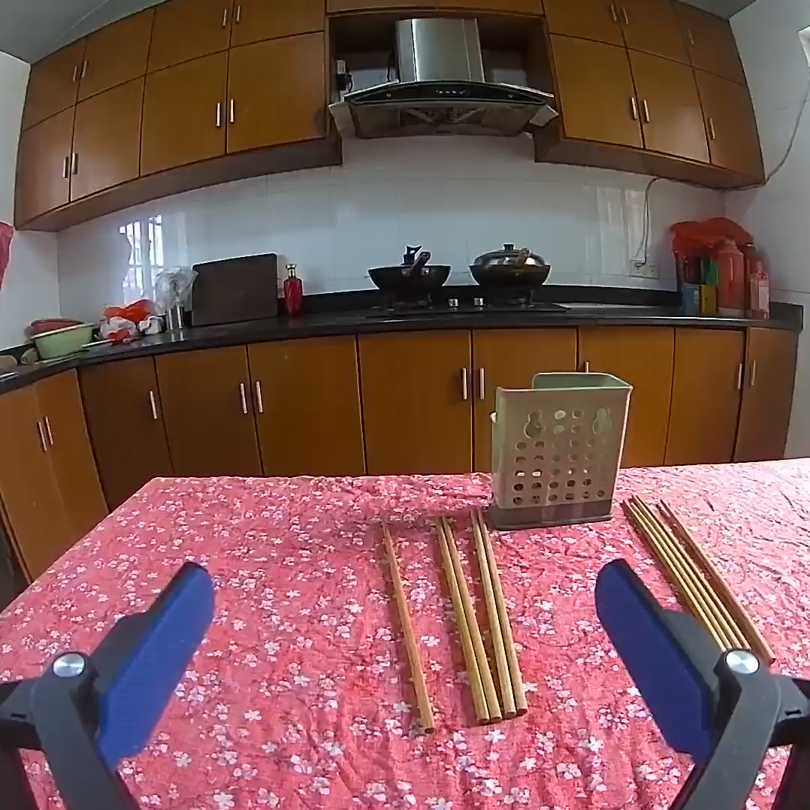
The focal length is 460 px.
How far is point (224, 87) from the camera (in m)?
1.331
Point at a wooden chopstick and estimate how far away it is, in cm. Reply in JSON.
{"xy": [397, 584], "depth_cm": 35.9}
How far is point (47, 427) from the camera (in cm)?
128.3
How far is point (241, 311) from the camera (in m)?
1.899
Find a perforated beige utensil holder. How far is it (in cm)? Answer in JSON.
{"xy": [560, 432], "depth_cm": 40.8}
